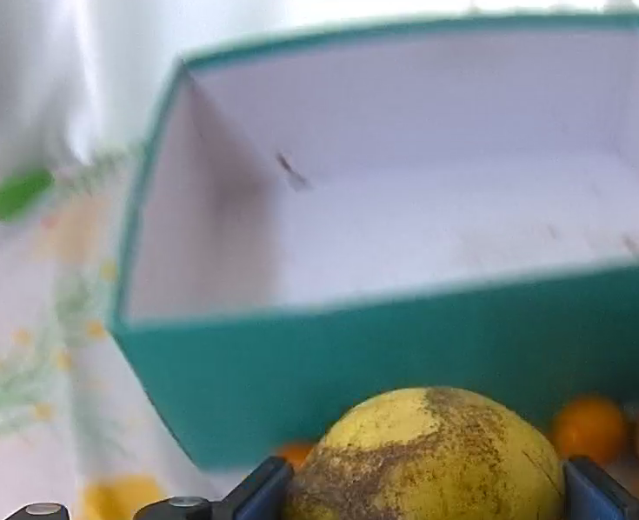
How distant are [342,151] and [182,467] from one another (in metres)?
0.22

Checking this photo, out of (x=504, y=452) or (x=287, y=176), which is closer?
(x=504, y=452)

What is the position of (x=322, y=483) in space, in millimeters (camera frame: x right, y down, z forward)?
(0, 42, 119)

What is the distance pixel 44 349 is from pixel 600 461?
31.3 cm

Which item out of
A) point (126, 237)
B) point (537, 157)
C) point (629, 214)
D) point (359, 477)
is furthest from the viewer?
point (537, 157)

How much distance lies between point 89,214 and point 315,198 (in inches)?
6.56

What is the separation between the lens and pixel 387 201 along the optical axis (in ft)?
1.35

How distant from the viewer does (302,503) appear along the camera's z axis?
0.12 m

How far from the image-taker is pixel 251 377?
237mm

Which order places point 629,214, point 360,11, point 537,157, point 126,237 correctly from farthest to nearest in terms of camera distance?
point 360,11 > point 537,157 > point 629,214 > point 126,237

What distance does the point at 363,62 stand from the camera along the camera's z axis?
1.228ft

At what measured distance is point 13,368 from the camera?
1.190 ft

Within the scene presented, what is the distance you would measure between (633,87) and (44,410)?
1.338 feet

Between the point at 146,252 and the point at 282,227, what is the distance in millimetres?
139

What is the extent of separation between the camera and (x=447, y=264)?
0.36 meters

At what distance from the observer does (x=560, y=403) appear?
0.872 feet

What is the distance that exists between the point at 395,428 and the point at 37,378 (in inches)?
11.72

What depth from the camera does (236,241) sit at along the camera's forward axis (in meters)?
0.41

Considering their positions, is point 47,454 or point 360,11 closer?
point 47,454

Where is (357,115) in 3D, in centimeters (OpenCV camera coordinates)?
(2.2, -9.0, 39.9)

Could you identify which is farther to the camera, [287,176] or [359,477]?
[287,176]

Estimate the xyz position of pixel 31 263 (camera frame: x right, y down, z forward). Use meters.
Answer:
(-0.203, -0.001, 0.425)

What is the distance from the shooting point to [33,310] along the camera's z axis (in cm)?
39.2
